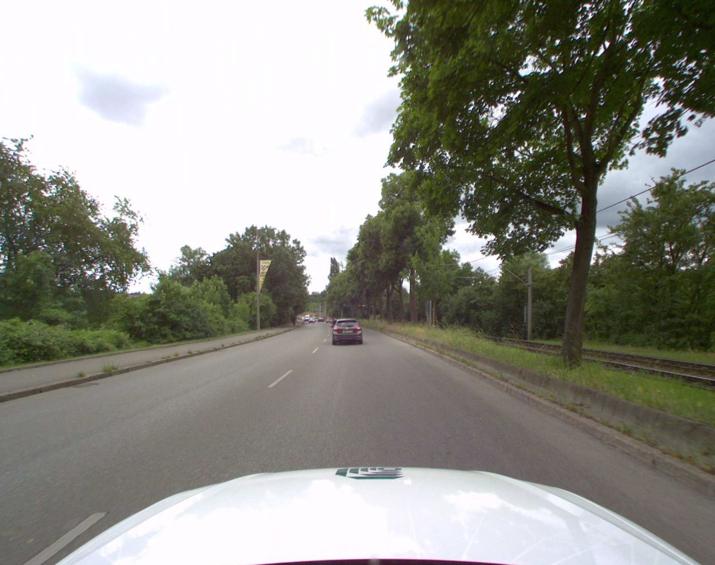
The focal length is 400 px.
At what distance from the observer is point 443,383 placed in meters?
8.95

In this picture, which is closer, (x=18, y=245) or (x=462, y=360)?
(x=462, y=360)

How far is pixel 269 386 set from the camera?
8.93m

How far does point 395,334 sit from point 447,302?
1536 inches

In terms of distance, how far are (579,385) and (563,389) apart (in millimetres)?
345

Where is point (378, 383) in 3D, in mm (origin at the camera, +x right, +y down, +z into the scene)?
(491, 2286, 9025)

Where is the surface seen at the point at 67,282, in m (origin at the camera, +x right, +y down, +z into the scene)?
(-23.20, 0.07, 32.65)

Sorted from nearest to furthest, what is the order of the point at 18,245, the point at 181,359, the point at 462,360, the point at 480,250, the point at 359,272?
1. the point at 462,360
2. the point at 480,250
3. the point at 181,359
4. the point at 18,245
5. the point at 359,272

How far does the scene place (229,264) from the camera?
63640 mm

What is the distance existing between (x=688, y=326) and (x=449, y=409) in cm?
2458

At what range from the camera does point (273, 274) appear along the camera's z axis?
7309cm

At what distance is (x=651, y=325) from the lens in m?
25.1

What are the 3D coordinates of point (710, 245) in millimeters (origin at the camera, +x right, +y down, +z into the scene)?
(21664, -2182, 24688)

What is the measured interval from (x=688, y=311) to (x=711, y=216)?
18.0 feet

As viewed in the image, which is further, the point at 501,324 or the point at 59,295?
the point at 501,324

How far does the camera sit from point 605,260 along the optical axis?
35.1 m

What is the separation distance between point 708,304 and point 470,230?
17724 mm

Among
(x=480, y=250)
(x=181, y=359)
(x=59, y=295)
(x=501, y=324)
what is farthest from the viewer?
(x=501, y=324)

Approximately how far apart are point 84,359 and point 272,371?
24.1 ft

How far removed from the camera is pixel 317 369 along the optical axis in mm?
11941

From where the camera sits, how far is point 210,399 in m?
7.71

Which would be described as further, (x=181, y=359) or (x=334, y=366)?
(x=181, y=359)

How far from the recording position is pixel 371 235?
121 ft
